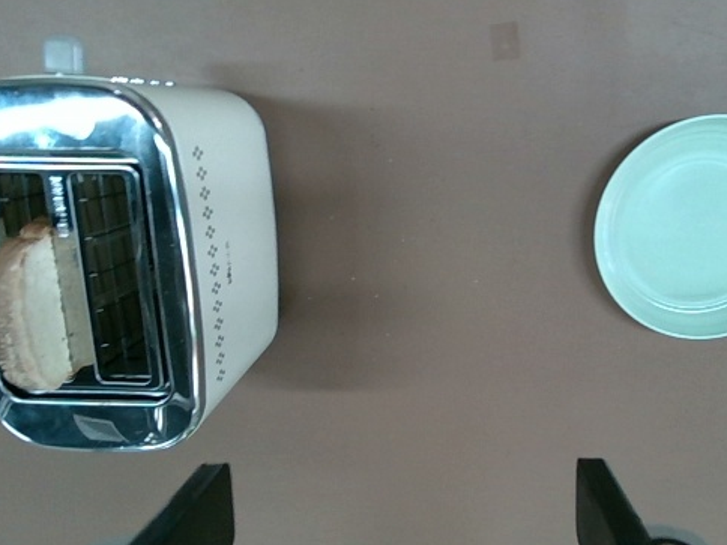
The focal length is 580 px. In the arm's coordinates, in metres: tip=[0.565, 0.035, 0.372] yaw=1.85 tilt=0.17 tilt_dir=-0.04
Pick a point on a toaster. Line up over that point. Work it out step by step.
Toaster: at (144, 173)
Where the gripper would land: (456, 219)
Offset right in the image ≈ -0.180 m
Offset up in the image ≈ 0.064 m
Image right, in the arm's axes = (cos(yaw), sin(yaw)) = (cos(1.85), sin(1.85)) = (-0.276, 0.961)
Image up, in the arm's axes = (-sin(yaw), cos(yaw)) = (-0.961, -0.276)
Move = offset right * image right + offset up * image up = -0.180 * (-0.276, 0.961) + 0.064 * (-0.961, -0.276) = (-0.012, -0.191) m
New position = tip + move = (0.565, 0.035) + (-0.012, -0.191) = (0.553, -0.156) m
Distance to move = sqrt((-0.012)^2 + (-0.191)^2) = 0.191 m
Already lined up (within 0.02 m)? 0.191 >= 0.02, so no
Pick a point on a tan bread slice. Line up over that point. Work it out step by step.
Tan bread slice: at (24, 296)
Where the gripper would land: (456, 219)
Offset right in the image ≈ -0.243 m
Offset up in the image ≈ -0.002 m
Image right, in the arm's axes = (cos(yaw), sin(yaw)) = (cos(1.85), sin(1.85)) = (-0.276, 0.961)
Image up, in the arm's axes = (-sin(yaw), cos(yaw)) = (-0.961, -0.276)
Move = offset right * image right + offset up * image up = -0.243 * (-0.276, 0.961) + (-0.002) * (-0.961, -0.276) = (0.069, -0.233) m
New position = tip + move = (0.565, 0.035) + (0.069, -0.233) = (0.634, -0.198) m
Distance to move = sqrt(0.069^2 + (-0.233)^2) = 0.243 m
Already lined up (within 0.02 m)? 0.243 >= 0.02, so no
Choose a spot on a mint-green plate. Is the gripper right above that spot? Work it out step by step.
Mint-green plate: at (712, 224)
Where the gripper would land: (456, 219)
Offset right in the image ≈ 0.228 m
Offset up in the image ≈ -0.005 m
Image right, in the arm's axes = (cos(yaw), sin(yaw)) = (cos(1.85), sin(1.85)) = (-0.276, 0.961)
Image up, in the arm's axes = (-sin(yaw), cos(yaw)) = (-0.961, -0.276)
Move = offset right * image right + offset up * image up = 0.228 * (-0.276, 0.961) + (-0.005) * (-0.961, -0.276) = (-0.058, 0.220) m
New position = tip + move = (0.565, 0.035) + (-0.058, 0.220) = (0.507, 0.255) m
Distance to move = sqrt((-0.058)^2 + 0.220^2) = 0.228 m
Lined up (within 0.02 m)? 0.228 >= 0.02, so no
